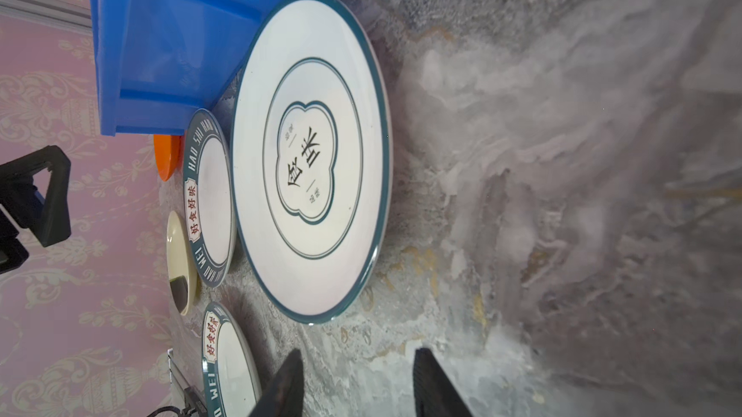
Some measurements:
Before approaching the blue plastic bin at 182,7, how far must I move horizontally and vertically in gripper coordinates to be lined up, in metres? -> left 0.106 and up 0.108
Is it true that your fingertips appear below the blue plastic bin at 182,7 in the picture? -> yes
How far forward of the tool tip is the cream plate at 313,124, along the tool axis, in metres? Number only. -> 0.116
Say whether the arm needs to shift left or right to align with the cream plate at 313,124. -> left
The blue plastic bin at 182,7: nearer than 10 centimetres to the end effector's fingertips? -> no
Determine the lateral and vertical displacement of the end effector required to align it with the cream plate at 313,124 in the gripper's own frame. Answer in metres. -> left 0.024 and up 0.047
